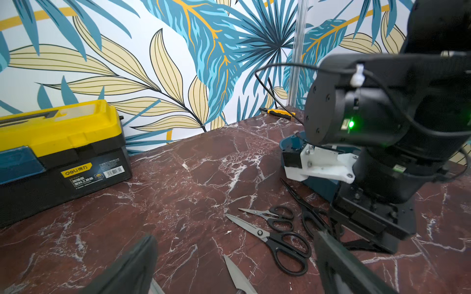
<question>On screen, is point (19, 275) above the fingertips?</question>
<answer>no</answer>
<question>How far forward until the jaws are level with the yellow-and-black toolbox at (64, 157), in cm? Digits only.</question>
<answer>23.7</answer>
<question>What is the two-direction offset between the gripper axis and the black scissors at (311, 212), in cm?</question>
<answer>16.1 to the right, then 18.6 down</answer>
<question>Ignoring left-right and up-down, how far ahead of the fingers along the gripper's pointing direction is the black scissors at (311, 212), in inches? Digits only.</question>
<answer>7.4</answer>
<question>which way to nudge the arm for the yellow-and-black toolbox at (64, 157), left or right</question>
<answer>left</answer>
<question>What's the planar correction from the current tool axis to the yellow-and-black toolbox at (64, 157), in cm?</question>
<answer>35.9 to the left, then 8.9 down</answer>
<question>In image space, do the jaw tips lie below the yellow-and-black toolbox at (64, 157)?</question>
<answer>yes</answer>
